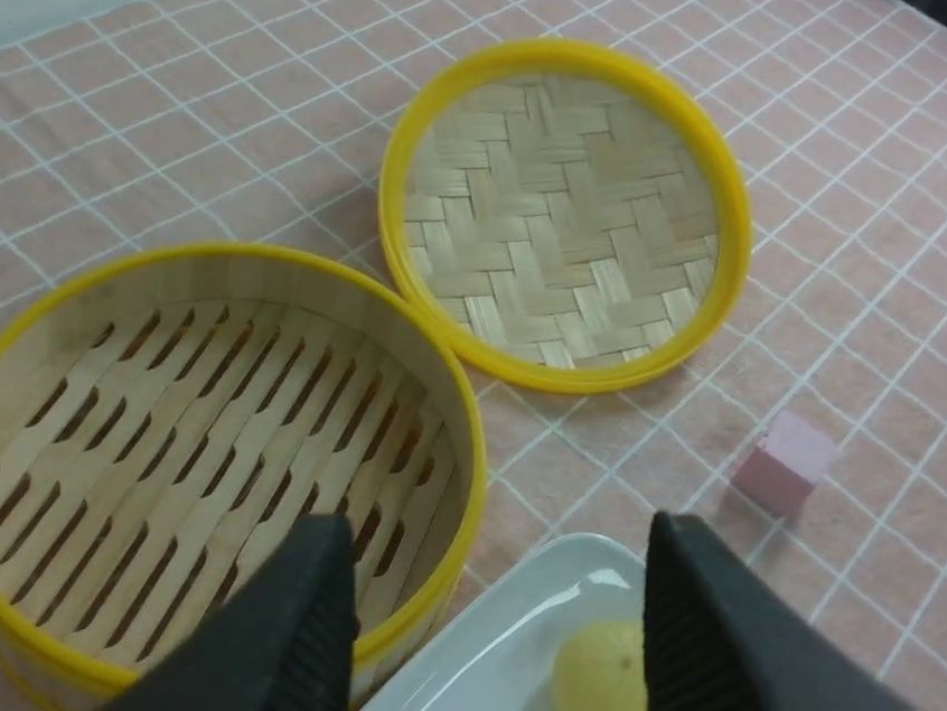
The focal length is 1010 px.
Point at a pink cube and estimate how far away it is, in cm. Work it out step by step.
Location: (781, 471)
Edge pixels: (759, 502), (811, 427)
Size in pixels = √((811 - 759)² + (502 - 427)²) = 91 px
Actual size ≈ 4.9 cm
Distance = focal length · actual size / size in pixels = 1010 · 4.9 / 91 = 54.4 cm
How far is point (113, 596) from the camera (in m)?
0.411
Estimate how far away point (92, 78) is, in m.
0.645
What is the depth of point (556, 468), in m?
0.530
